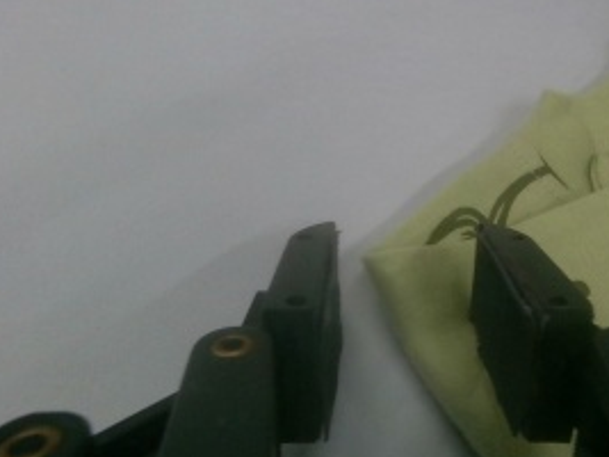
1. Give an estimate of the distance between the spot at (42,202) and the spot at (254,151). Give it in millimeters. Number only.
50
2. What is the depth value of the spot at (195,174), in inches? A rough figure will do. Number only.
5
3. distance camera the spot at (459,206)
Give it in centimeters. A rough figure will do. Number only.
10
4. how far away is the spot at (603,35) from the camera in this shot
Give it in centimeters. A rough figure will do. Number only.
17
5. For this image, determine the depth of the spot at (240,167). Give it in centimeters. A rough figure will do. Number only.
13
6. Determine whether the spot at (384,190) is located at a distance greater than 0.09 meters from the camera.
yes
